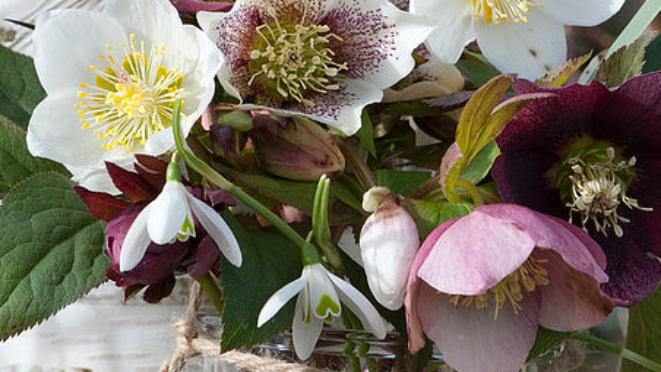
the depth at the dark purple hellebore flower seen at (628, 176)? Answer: In this image, the depth of the dark purple hellebore flower seen at (628, 176) is roughly 51.9 cm.
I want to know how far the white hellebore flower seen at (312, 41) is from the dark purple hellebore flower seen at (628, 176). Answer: The white hellebore flower seen at (312, 41) and the dark purple hellebore flower seen at (628, 176) are 8.7 cm apart.
